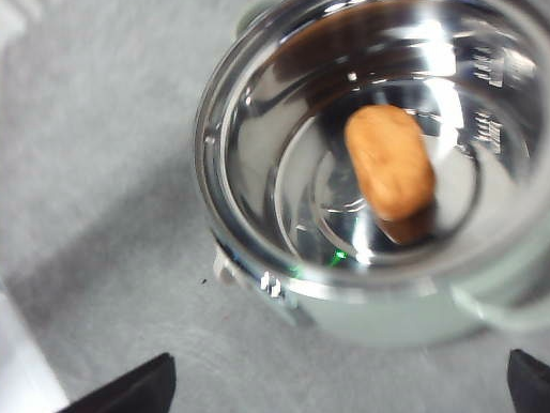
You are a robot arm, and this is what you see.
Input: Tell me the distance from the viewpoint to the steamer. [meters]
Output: The distance between the lens and the steamer is 0.257 m.
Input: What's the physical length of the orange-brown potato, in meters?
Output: In the real world, the longest dimension of the orange-brown potato is about 0.084 m.
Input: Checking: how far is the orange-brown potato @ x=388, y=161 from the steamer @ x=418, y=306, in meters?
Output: The steamer lies at a distance from the orange-brown potato of about 0.108 m.
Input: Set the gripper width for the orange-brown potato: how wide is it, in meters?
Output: The orange-brown potato is approximately 0.049 m in width.
